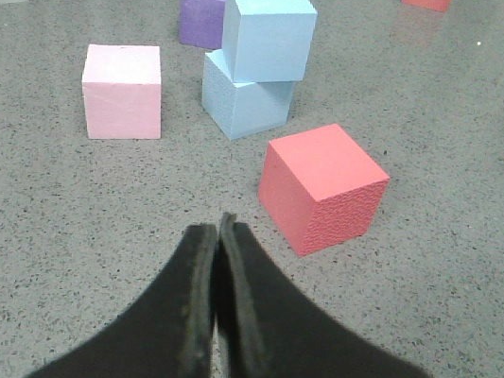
The red cube seen at 321,184 less wide than 0.061 metres? True or false?
Answer:
False.
Need depth of the blue block seen at 269,14 from the camera. Round it.
Answer:
The camera is 0.35 metres from the blue block seen at 269,14.
